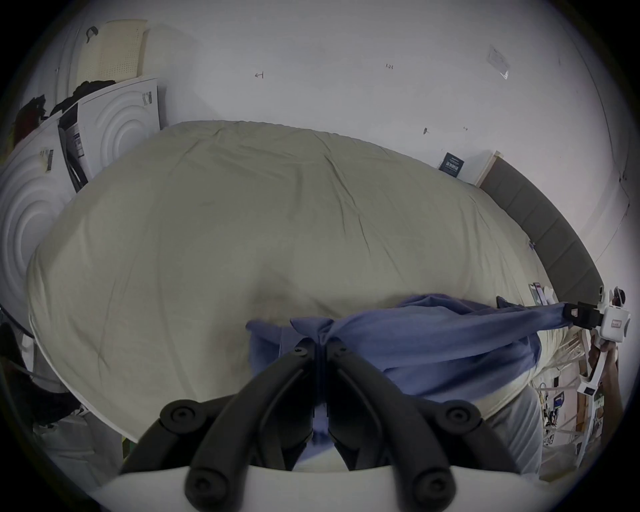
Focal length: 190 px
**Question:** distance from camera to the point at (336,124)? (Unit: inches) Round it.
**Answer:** 35 in or so.

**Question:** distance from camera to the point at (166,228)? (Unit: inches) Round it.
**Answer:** 10 in or so.

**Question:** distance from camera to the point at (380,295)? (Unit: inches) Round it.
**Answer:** 10 in or so.

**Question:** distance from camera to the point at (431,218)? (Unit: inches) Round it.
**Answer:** 18 in or so.

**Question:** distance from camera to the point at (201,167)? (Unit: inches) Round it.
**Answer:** 15 in or so.

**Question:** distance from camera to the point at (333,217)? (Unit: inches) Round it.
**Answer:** 14 in or so.

